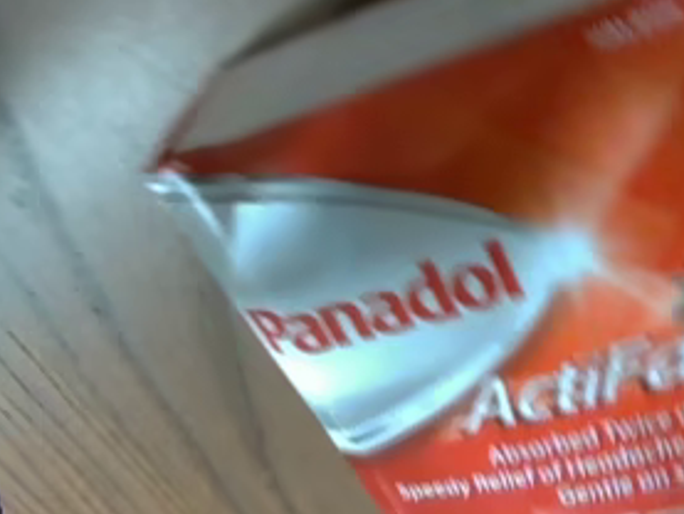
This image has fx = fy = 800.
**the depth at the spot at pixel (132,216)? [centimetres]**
14.0 cm

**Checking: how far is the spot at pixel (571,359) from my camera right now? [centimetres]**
10.1 cm

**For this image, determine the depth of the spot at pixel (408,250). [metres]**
0.095 m

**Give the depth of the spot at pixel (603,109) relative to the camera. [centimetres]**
8.3 cm

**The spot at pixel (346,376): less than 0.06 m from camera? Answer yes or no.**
No

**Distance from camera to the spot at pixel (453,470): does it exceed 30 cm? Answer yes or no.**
No

